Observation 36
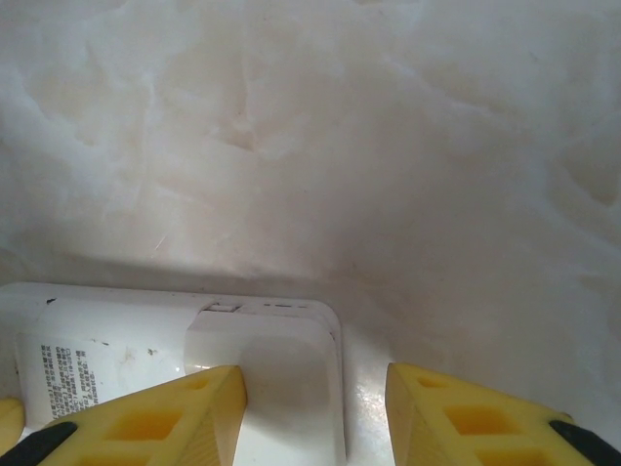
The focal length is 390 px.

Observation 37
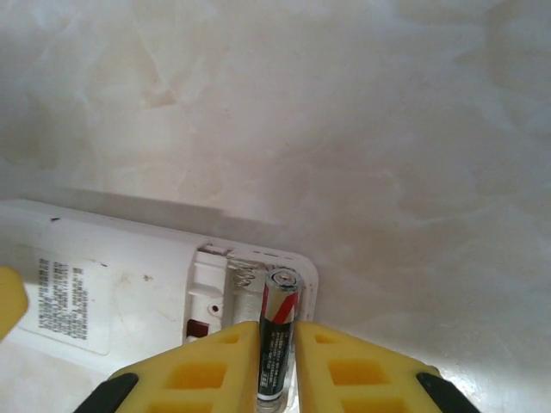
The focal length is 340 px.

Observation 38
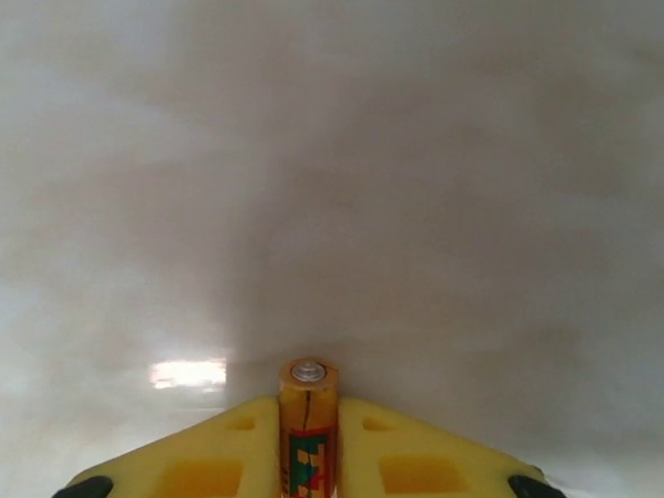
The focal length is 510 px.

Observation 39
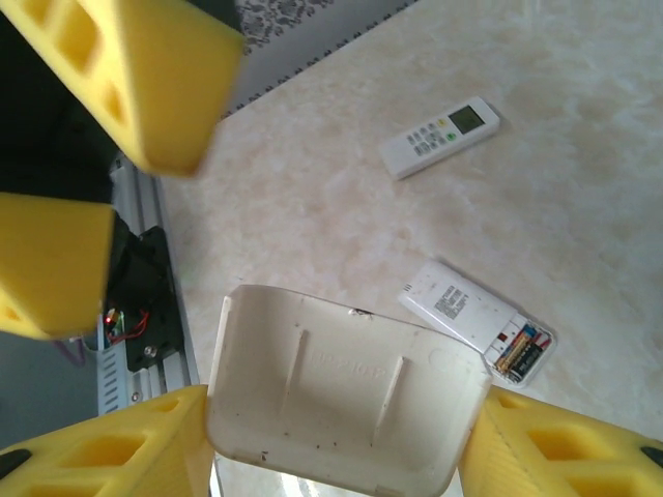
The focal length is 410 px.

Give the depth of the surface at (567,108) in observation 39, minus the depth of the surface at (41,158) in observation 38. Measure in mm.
349 mm
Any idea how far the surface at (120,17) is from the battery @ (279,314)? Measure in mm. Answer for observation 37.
roughly 113 mm
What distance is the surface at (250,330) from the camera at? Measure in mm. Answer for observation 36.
roughly 98 mm
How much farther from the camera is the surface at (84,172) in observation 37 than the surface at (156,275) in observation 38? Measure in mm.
38 mm
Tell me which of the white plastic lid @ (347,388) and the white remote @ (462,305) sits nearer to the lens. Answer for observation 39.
the white plastic lid
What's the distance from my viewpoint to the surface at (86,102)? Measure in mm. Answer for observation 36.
roughly 121 mm
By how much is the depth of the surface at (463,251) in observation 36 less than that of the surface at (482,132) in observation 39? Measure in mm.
348 mm
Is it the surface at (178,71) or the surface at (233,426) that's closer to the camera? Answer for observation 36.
the surface at (233,426)
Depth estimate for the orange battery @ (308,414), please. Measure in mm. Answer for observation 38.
roughly 83 mm
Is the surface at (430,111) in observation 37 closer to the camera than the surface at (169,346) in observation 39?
yes
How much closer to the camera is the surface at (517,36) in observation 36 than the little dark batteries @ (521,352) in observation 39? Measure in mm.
239 mm
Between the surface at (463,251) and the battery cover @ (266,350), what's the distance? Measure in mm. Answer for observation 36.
roughly 54 mm
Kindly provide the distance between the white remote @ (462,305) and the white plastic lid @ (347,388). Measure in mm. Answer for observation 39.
roughly 286 mm
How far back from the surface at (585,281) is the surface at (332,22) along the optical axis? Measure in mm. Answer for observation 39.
roughly 330 mm
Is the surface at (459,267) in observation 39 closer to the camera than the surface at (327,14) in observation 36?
no
